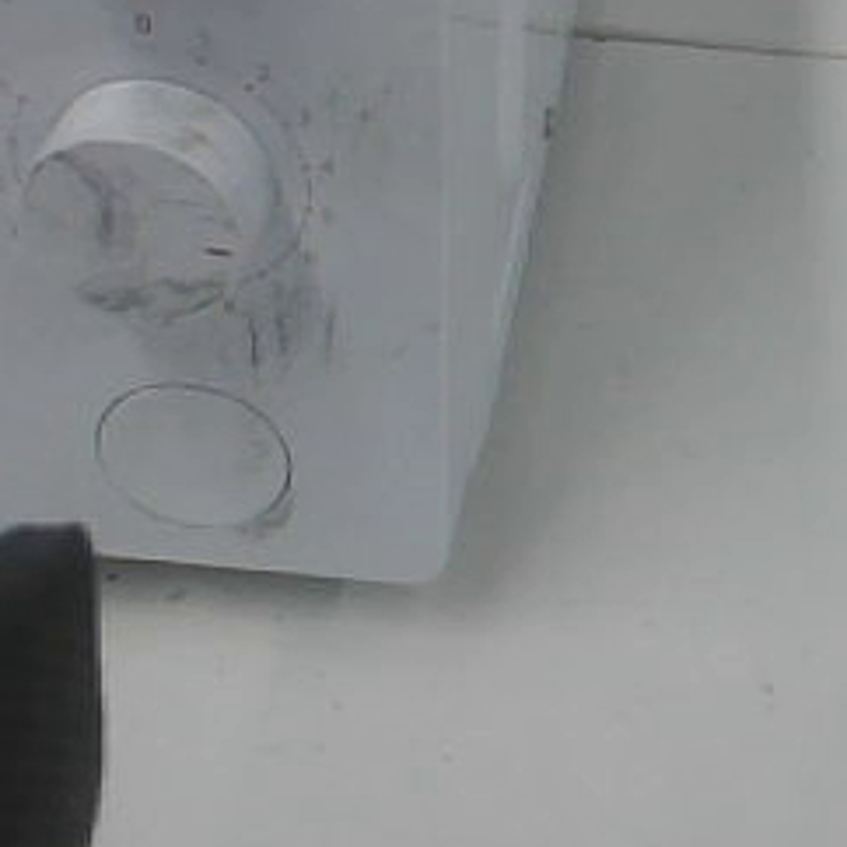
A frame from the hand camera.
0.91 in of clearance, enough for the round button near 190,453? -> No.
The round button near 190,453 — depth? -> 32.2 cm.
